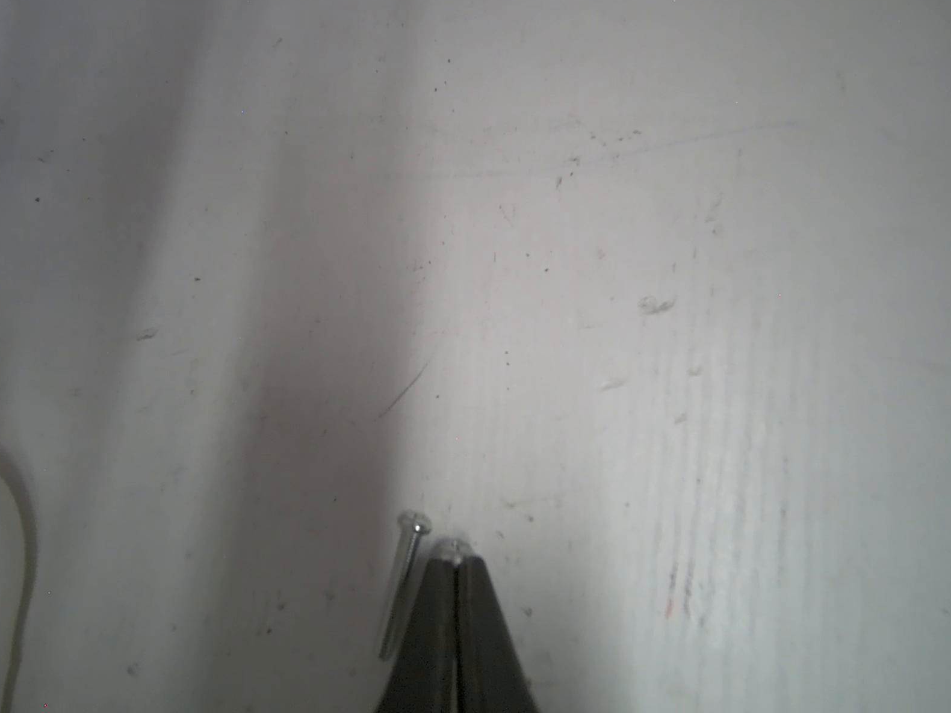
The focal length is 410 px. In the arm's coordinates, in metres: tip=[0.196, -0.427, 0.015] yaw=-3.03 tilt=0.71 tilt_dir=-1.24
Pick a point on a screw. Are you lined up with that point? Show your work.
Screw: at (413, 521)
Spot straight below the gripper: (462, 562)
Offset right in the image: about -0.013 m
Offset up in the image: about 0.010 m
Image right, in the arm's axes = (cos(yaw), sin(yaw)) = (cos(-3.03), sin(-3.03)) = (-0.994, -0.111)
Image up, in the arm's axes = (-sin(yaw), cos(yaw)) = (0.111, -0.994)
Move = offset right * image right + offset up * image up = -0.013 * (-0.994, -0.111) + 0.010 * (0.111, -0.994) = (0.014, -0.008) m
New position = tip + move = (0.196, -0.427) + (0.014, -0.008) = (0.210, -0.435) m
Distance to move = sqrt(0.014^2 + (-0.008)^2) = 0.016 m
Lined up (within 0.02 m)? 0.016 < 0.02, so yes
